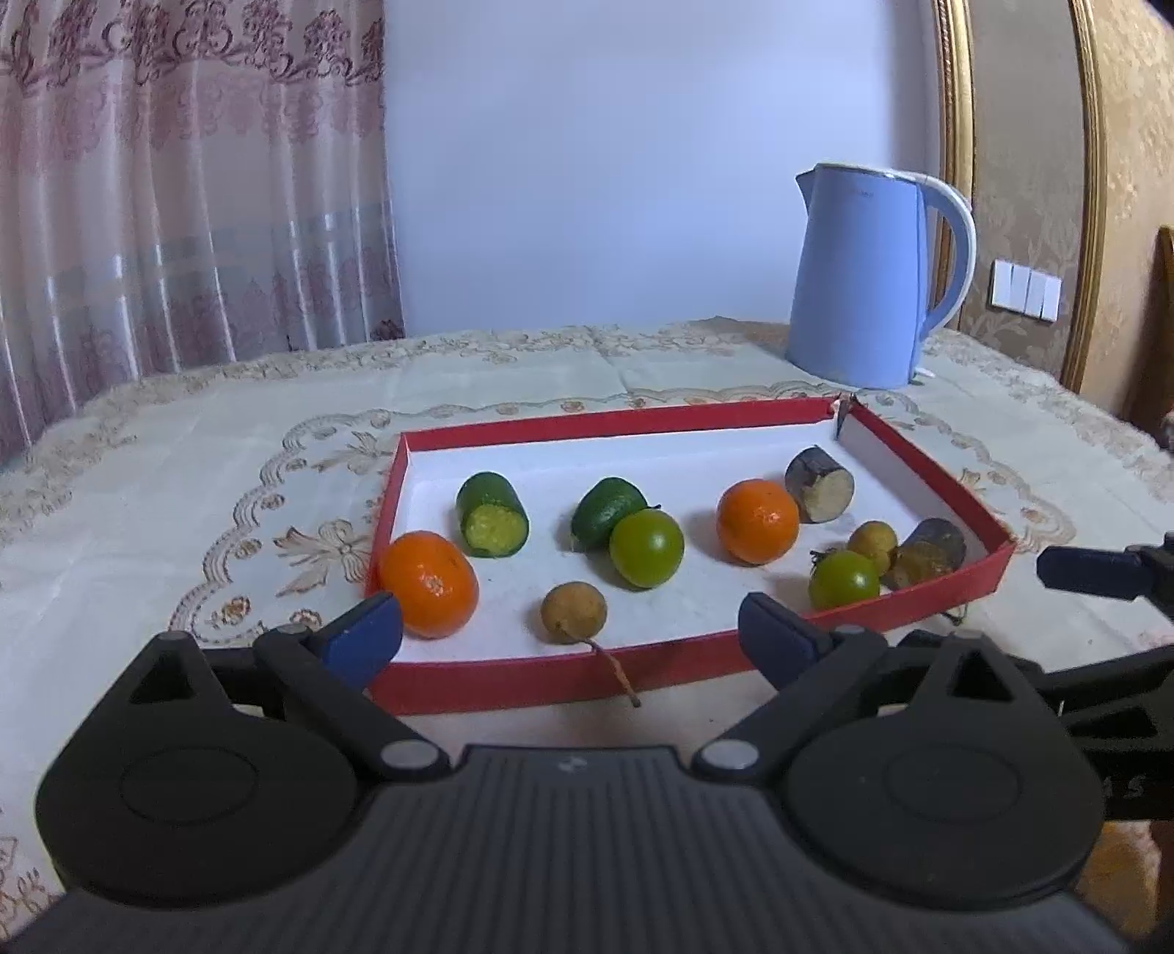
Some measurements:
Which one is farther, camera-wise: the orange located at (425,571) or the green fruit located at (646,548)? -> The green fruit.
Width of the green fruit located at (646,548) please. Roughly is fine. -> 3 centimetres.
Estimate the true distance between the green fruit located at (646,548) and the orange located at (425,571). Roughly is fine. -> 10 centimetres.
